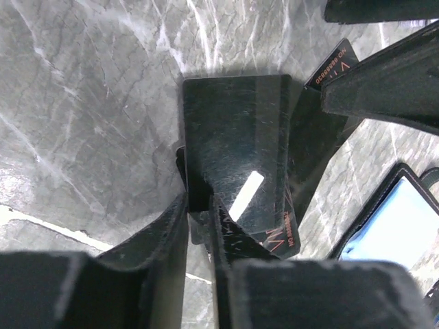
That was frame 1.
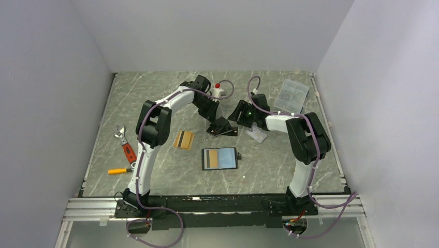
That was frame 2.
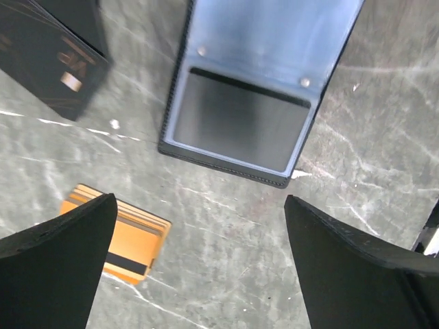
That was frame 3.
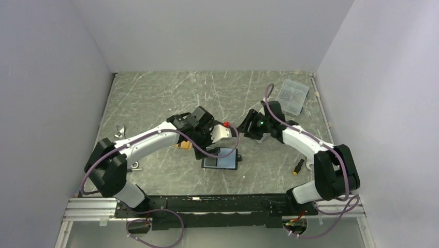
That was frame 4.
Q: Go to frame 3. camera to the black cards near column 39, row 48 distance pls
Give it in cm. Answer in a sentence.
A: From the lens, the black cards near column 39, row 48 is about 19.9 centimeters away.
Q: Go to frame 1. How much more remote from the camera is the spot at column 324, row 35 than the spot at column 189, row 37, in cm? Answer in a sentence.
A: With the spot at column 189, row 37 set to zero depth, the spot at column 324, row 35 sits at 3.1 centimeters.
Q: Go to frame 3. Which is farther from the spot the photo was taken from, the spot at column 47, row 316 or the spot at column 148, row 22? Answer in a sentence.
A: Measured from the camera, the farther of the spot at column 47, row 316 and the spot at column 148, row 22 is the spot at column 148, row 22.
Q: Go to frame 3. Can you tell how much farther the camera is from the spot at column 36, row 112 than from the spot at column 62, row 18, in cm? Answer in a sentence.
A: The spot at column 36, row 112 is farther from the camera than the spot at column 62, row 18 by 3.0 centimeters.
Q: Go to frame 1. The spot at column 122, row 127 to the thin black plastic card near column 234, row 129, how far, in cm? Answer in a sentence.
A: The spot at column 122, row 127 and the thin black plastic card near column 234, row 129 sit about 5.1 centimeters from each other.
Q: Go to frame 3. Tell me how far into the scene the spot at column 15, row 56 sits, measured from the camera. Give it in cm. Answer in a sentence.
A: Seen from the camera, the spot at column 15, row 56 lies at a depth of 20.2 centimeters.
